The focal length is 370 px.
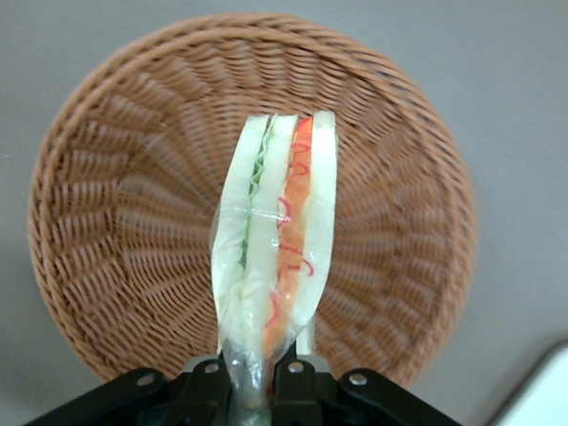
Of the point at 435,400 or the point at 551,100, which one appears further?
the point at 435,400

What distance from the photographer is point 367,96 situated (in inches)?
9.11

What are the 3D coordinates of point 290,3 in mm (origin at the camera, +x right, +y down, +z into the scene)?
(5, -147, 263)

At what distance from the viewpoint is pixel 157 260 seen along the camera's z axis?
29.2cm

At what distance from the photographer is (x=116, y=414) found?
0.316 ft

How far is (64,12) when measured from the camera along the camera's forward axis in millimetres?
269

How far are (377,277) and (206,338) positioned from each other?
0.147m

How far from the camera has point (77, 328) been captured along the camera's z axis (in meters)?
0.263

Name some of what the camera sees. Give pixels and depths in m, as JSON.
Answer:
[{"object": "sandwich", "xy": [263, 224], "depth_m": 0.145}, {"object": "tray", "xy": [559, 396], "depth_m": 0.320}]

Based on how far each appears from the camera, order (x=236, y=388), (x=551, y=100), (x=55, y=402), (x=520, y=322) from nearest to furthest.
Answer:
(x=236, y=388) < (x=551, y=100) < (x=520, y=322) < (x=55, y=402)

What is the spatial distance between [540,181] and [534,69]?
83 millimetres

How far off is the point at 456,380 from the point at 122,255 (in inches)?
11.94

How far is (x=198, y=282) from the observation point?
29.6cm

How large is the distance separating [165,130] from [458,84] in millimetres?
216

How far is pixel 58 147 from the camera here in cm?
23.4

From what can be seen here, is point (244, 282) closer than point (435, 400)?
Yes

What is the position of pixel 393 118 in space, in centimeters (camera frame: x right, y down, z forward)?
(6.8, -5.9, 23.2)

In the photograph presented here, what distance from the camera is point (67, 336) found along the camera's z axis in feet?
0.865
